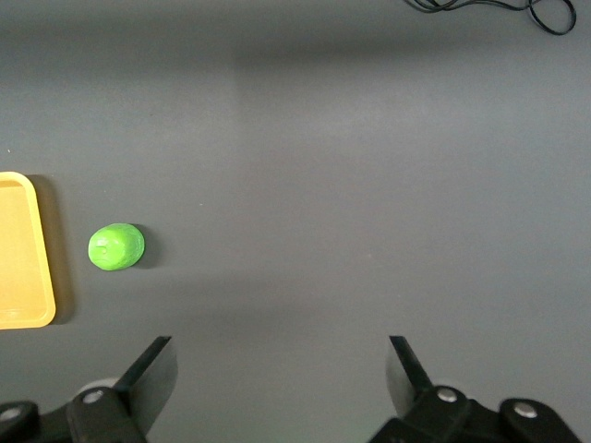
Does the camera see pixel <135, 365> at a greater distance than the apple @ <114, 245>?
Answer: no
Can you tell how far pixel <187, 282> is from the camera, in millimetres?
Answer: 616mm
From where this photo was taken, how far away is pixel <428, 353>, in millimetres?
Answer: 617mm
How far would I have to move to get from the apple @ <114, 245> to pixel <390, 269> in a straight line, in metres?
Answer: 0.441m
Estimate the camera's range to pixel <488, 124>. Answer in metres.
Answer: 0.561m
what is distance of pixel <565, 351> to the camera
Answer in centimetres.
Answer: 60.7cm
